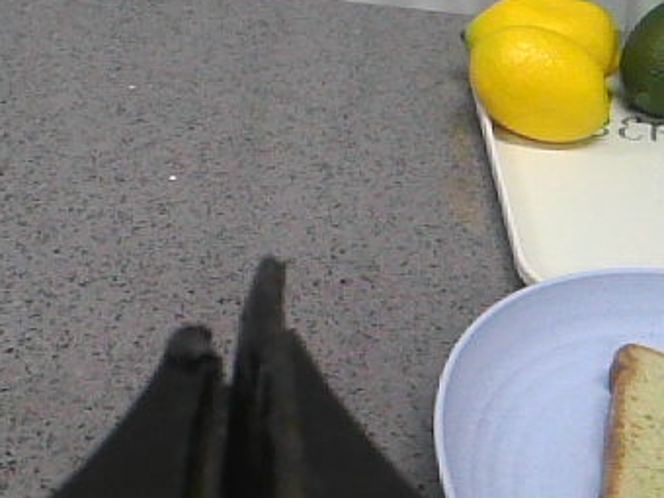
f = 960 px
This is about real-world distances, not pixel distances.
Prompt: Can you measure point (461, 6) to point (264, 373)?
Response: 0.659 m

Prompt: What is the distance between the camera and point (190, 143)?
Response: 0.512 m

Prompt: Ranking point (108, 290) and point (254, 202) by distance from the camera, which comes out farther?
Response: point (254, 202)

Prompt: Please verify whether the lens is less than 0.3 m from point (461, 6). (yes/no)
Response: no

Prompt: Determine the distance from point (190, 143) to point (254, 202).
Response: 0.065 m

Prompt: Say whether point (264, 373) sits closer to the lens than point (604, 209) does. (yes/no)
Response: yes

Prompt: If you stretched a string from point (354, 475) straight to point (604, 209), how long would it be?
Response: 0.443 m

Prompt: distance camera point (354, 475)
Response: 0.082 m

